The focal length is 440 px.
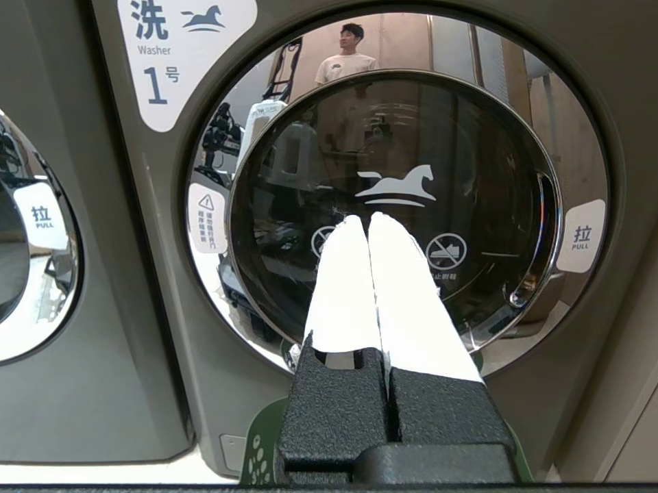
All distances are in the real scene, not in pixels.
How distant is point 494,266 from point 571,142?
179 mm

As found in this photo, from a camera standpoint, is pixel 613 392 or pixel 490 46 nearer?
pixel 490 46

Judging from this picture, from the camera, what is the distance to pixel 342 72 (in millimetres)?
479

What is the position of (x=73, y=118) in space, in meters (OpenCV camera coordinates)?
(-0.315, -0.158, 0.560)

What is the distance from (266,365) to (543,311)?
414 millimetres

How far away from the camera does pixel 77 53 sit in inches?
20.93

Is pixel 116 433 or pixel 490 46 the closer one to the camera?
pixel 490 46

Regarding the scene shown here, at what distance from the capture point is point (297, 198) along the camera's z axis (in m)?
0.563

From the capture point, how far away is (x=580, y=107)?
0.483 m

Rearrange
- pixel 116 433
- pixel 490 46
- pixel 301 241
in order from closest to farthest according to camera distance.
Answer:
pixel 490 46 < pixel 301 241 < pixel 116 433

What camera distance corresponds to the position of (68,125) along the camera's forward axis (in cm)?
56.1

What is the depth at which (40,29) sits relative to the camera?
50.4cm

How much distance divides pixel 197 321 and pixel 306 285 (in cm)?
18.7

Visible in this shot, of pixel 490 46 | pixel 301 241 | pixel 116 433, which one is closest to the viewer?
pixel 490 46

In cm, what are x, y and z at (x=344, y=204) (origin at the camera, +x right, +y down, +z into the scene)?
(1.9, -5.2, 56.4)

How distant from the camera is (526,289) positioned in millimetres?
612

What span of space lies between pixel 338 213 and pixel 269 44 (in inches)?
8.27

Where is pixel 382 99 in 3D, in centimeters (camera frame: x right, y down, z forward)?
(5.9, -16.0, 49.5)

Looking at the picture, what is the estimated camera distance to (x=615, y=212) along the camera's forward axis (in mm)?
548

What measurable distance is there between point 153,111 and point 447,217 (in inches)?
14.53

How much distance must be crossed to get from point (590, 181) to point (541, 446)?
0.522 meters

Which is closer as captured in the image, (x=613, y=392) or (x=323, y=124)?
(x=323, y=124)

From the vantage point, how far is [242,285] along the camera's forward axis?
62.3 centimetres
